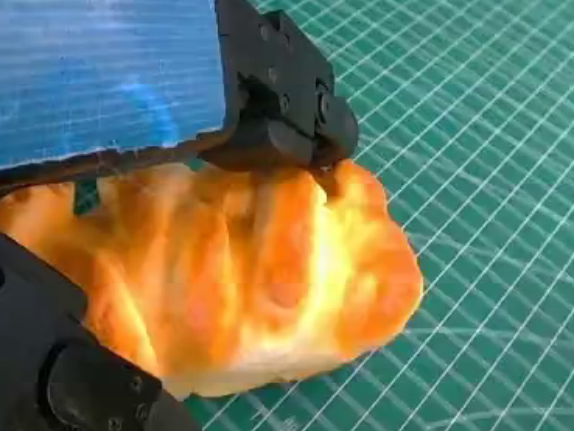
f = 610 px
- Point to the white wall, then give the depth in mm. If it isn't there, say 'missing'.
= missing
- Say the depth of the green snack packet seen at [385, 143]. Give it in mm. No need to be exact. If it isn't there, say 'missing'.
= missing
